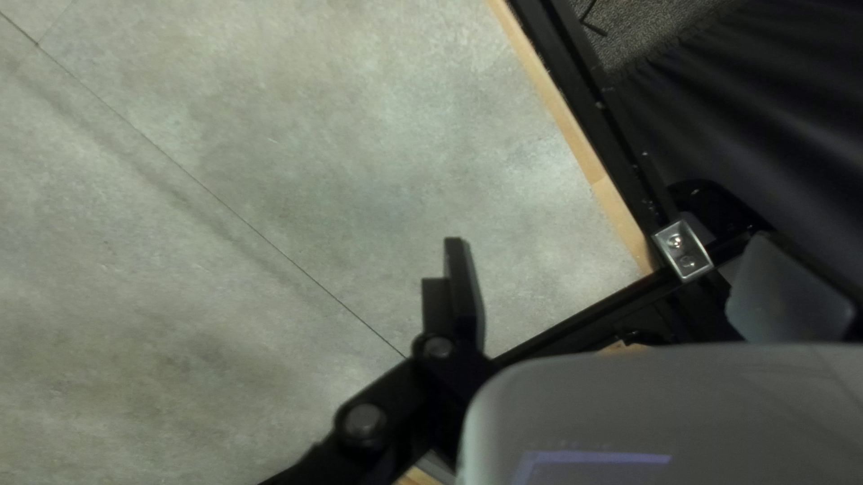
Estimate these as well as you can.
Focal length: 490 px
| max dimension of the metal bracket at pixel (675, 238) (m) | 0.034 |
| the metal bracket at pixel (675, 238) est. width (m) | 0.020 |
